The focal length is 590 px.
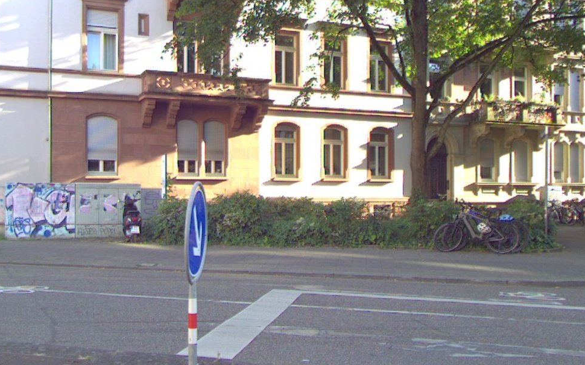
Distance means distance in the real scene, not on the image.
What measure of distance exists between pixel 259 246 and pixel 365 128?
46.4 feet

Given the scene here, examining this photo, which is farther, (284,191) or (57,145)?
(284,191)

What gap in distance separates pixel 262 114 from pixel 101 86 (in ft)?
22.6

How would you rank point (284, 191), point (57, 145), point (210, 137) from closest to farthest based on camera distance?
point (57, 145), point (210, 137), point (284, 191)

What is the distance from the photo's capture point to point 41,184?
16706 millimetres

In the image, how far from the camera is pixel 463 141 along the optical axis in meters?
30.5

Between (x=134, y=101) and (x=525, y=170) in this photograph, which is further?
(x=525, y=170)

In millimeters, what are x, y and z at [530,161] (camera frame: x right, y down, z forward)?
(11940, -1032, 32512)

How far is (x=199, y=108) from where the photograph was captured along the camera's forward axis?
77.6ft

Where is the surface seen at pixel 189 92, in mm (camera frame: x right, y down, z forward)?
(-3937, -3300, 22283)

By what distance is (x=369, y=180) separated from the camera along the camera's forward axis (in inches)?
1094

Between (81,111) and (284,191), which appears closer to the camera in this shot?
(81,111)

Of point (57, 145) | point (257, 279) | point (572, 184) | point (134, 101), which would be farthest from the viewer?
point (572, 184)

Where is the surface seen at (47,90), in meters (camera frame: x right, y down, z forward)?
(-8.91, -3.25, 20.61)

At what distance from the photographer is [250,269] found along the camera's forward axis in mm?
11718

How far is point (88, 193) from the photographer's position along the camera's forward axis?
17.2m

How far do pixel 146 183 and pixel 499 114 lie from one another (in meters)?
18.4

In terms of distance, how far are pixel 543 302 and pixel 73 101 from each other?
689 inches

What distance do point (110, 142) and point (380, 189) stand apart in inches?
495

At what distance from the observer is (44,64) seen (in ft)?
68.3

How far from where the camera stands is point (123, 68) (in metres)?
22.2

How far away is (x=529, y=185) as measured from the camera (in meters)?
32.5

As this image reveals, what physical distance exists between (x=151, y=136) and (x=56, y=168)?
3815mm
